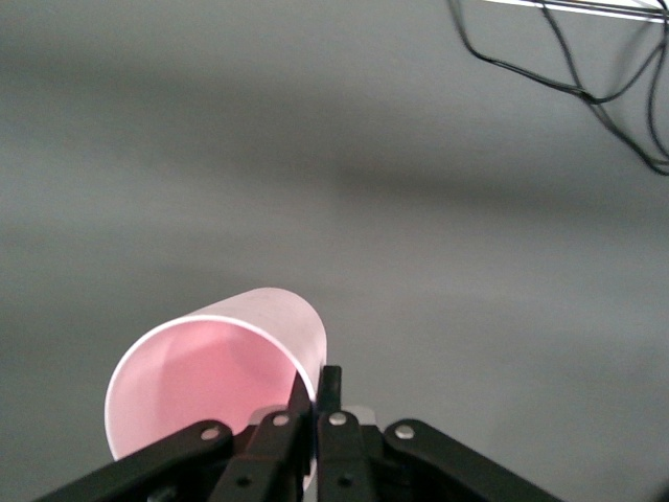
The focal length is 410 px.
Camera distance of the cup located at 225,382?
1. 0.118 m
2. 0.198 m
2.
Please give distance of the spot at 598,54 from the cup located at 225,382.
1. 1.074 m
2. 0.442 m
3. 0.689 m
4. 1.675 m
2.
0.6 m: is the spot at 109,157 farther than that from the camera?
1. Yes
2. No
2.
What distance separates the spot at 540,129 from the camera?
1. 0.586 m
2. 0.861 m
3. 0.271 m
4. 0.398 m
4.
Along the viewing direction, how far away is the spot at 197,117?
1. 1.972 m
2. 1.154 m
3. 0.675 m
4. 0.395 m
4.
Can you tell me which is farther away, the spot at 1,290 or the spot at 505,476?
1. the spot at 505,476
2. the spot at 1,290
2.
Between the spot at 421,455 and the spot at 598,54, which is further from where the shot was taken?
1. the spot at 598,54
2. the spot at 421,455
1.
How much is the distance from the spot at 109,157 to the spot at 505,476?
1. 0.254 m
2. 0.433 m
2.
